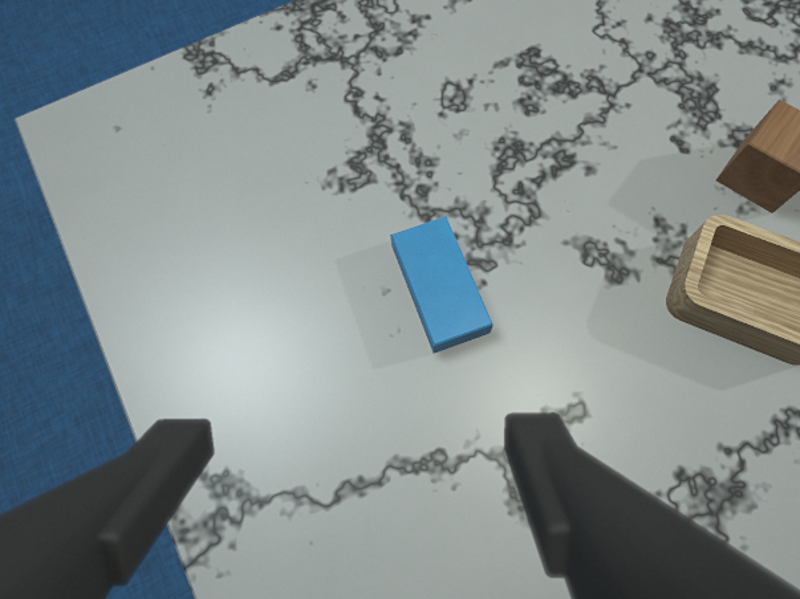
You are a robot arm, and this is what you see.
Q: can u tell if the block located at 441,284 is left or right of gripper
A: Going by the photo, right.
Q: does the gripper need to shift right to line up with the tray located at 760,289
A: yes
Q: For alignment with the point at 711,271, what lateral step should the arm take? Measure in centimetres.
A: It's 20.2 centimetres right.
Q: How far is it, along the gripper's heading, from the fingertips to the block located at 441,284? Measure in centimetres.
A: Something like 23.9 centimetres.
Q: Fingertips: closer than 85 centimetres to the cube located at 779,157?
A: yes
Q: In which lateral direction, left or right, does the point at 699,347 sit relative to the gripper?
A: I'm going with right.
